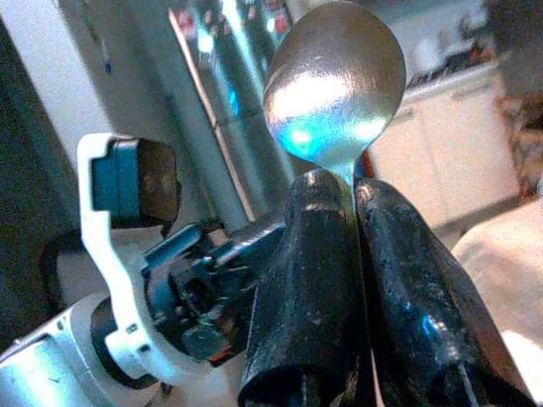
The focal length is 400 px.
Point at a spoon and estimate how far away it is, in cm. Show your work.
Pixel: (335, 86)
Opposite edges: (291, 154), (376, 17)
Size in the image = √((376 − 291)² + (154 − 17)²) = 161 px
Actual size ≈ 5.0 cm
Distance = focal length × actual size / size in the image = 400 × 5.0 / 161 = 12.4 cm
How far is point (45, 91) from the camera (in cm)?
87.9
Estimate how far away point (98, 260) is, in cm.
16.6
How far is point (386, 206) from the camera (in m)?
0.078
